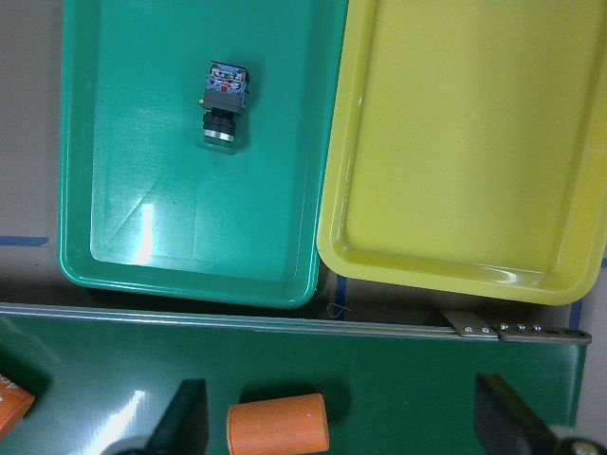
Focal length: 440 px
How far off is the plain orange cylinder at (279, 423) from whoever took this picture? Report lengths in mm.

366 millimeters

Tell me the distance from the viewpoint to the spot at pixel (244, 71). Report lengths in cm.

39.0 centimeters

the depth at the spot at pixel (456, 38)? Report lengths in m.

0.404 meters

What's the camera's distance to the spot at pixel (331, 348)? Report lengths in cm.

38.3 centimeters

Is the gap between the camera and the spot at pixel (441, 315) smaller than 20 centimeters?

no

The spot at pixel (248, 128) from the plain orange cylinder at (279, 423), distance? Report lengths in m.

0.267 meters

